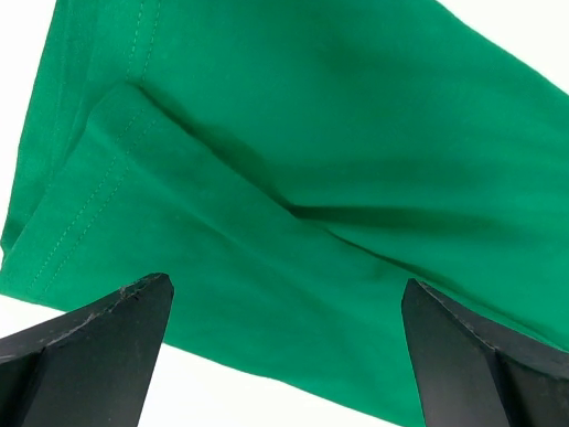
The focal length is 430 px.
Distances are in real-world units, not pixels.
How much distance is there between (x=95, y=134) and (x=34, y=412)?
0.415 feet

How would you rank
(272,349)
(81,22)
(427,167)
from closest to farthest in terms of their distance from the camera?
(81,22), (427,167), (272,349)

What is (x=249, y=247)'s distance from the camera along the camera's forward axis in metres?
0.200

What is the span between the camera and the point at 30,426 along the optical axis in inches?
2.96

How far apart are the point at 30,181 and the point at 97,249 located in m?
0.040

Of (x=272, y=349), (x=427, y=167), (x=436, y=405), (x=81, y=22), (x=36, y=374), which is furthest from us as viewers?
(x=272, y=349)

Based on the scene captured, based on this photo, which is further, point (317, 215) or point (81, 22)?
point (317, 215)

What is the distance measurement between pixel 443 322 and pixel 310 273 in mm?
108

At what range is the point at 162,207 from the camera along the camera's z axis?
19.0 centimetres

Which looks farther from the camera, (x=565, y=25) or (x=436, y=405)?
(x=565, y=25)

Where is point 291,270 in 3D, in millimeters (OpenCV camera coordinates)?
(4, 28, 208)

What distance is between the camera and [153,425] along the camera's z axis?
0.850ft

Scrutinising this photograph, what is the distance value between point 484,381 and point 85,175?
171mm

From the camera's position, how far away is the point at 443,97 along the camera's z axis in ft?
0.589

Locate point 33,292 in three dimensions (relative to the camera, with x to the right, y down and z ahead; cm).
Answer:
(-11.6, 3.7, 20.2)

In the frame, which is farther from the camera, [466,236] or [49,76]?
[466,236]

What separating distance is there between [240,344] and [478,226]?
0.136m

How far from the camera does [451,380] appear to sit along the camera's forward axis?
98 millimetres

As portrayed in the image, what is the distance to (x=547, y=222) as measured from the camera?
0.204m

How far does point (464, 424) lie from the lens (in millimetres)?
90

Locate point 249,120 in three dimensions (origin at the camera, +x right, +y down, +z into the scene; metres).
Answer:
(-0.014, -0.038, 0.180)

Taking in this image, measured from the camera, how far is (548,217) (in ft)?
0.666

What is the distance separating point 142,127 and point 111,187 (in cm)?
3.1
